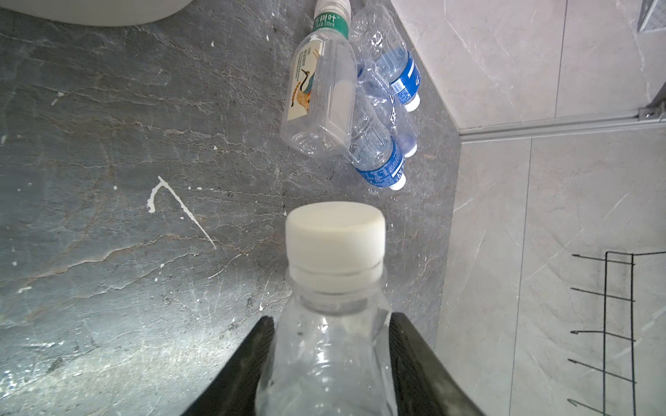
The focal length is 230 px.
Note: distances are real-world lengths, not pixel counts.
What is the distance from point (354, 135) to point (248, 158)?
11.3 cm

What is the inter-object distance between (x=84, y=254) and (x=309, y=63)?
8.46 inches

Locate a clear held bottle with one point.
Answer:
(333, 363)

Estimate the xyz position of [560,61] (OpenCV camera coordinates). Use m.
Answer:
(0.467, -0.260, 0.478)

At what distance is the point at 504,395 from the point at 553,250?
0.38 meters

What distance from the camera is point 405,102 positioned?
0.36 m

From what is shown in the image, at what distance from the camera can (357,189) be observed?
35.2cm

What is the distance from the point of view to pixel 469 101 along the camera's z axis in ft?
2.13

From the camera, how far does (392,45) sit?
0.975 feet

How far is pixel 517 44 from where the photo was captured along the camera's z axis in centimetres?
46.0

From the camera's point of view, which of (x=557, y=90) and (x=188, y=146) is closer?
(x=188, y=146)

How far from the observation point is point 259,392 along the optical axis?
6.8 cm

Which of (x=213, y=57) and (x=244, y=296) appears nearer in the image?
(x=213, y=57)

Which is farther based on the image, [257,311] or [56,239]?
[257,311]

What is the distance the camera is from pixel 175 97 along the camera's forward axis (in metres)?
0.17

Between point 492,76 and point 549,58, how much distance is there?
0.325 feet

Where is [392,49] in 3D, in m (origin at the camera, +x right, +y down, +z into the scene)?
(0.076, -0.176, 0.298)

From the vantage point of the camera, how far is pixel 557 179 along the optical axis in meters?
0.64
